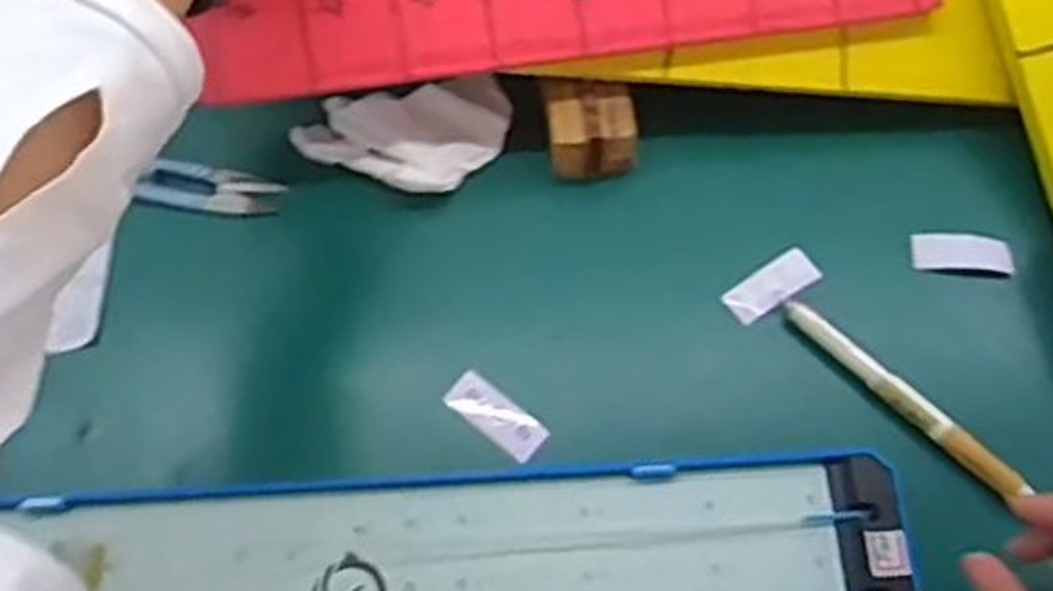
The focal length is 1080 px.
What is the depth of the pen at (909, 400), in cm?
47.5
